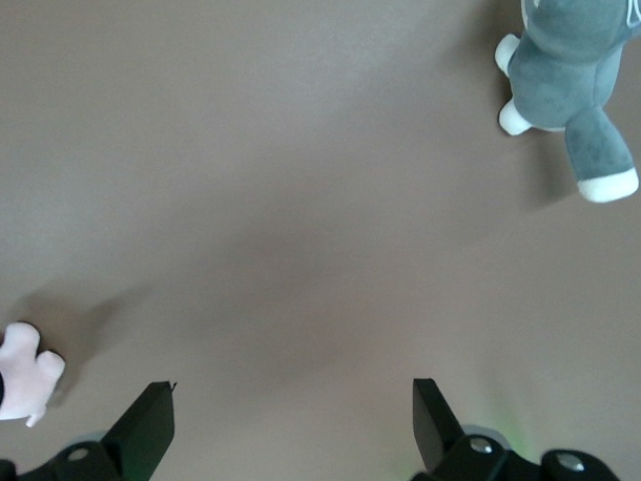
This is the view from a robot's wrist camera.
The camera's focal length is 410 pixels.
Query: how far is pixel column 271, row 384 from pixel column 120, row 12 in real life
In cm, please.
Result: approx. 51.3 centimetres
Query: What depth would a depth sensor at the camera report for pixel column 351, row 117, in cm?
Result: approx. 48.7 centimetres
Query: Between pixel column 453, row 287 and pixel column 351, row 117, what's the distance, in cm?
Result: approx. 26.8 centimetres
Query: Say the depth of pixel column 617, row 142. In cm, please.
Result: approx. 39.9 centimetres
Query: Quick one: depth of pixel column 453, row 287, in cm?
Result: approx. 56.0 centimetres
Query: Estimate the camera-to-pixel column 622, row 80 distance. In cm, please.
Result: approx. 48.3 centimetres
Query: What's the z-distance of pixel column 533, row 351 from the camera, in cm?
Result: approx. 59.7 centimetres
